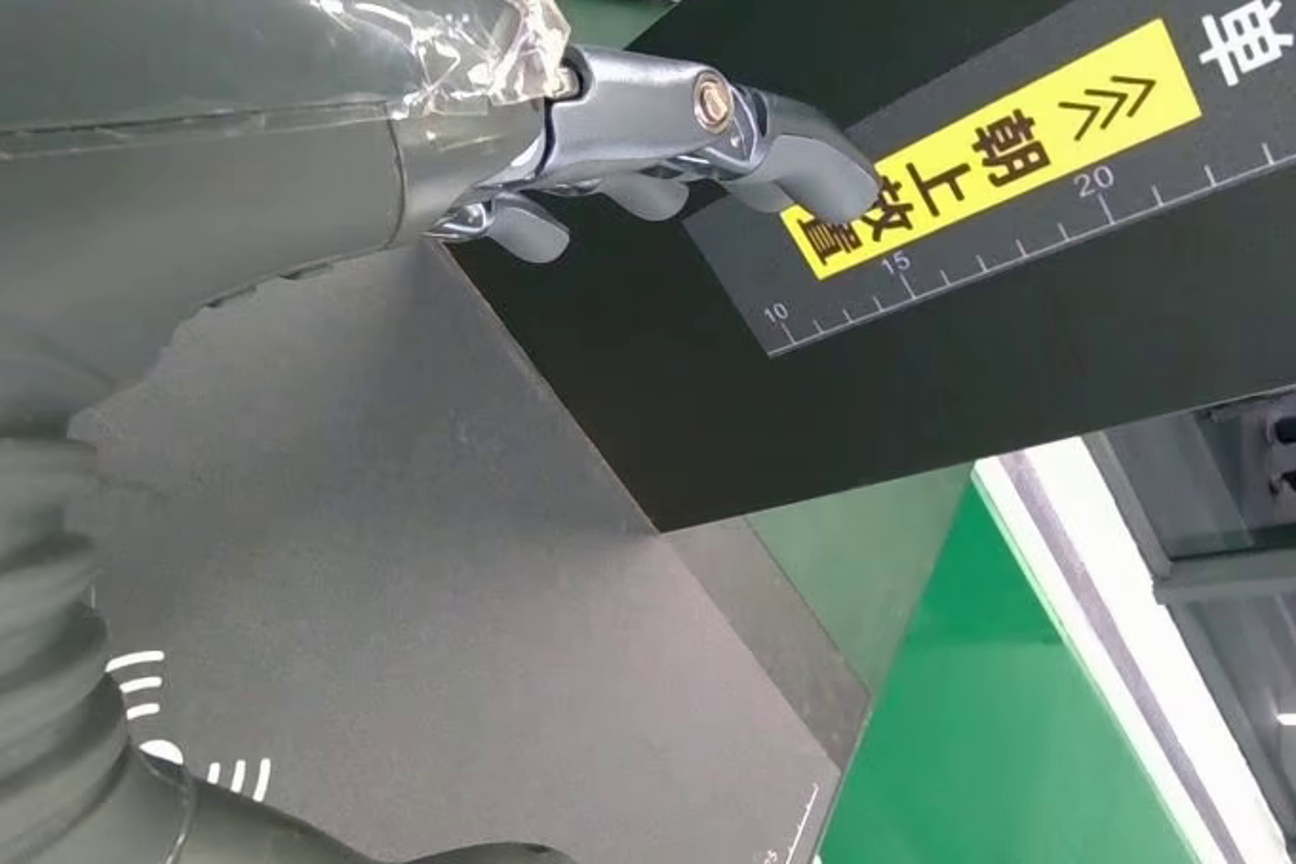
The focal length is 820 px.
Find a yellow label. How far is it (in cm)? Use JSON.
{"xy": [1112, 101], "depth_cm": 14.9}
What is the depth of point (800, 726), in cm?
31.0
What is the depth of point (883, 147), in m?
0.17
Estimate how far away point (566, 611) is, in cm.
25.0
